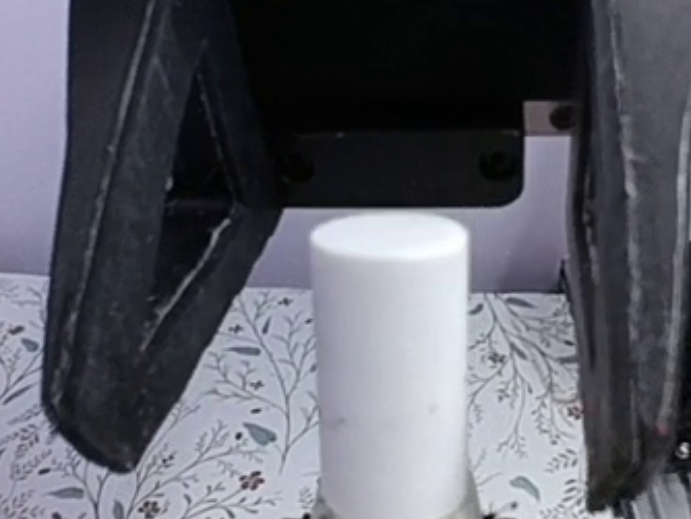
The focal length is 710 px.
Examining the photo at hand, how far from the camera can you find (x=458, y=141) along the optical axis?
0.126 m

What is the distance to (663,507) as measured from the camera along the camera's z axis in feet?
1.409

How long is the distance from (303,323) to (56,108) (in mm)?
357

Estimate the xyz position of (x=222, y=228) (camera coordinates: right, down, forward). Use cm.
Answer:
(-2.1, -0.5, 11.8)

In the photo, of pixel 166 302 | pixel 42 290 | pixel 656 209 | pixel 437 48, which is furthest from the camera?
pixel 42 290

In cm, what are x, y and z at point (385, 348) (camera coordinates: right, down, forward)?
(0.4, 0.8, 6.5)

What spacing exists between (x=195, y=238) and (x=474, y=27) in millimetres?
59

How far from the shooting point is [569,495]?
45.2 cm

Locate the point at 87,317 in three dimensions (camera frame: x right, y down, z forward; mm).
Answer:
(-28, 6, 72)

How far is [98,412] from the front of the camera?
0.072 m

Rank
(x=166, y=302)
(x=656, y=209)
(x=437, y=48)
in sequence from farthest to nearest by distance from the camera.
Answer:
(x=437, y=48) → (x=166, y=302) → (x=656, y=209)

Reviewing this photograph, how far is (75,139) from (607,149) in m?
0.061

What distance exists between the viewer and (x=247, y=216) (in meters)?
0.123

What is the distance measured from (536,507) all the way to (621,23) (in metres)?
0.434

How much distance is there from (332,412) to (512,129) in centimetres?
7.2

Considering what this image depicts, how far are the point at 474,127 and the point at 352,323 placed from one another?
7.0 cm

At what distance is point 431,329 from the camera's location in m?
0.065

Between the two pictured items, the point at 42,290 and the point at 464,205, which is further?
the point at 42,290

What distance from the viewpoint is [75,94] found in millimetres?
83

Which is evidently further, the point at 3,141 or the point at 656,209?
the point at 3,141

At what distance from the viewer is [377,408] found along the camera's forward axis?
0.068 m

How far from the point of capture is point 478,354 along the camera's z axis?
0.604m

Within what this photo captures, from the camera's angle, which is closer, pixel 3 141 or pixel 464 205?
pixel 464 205
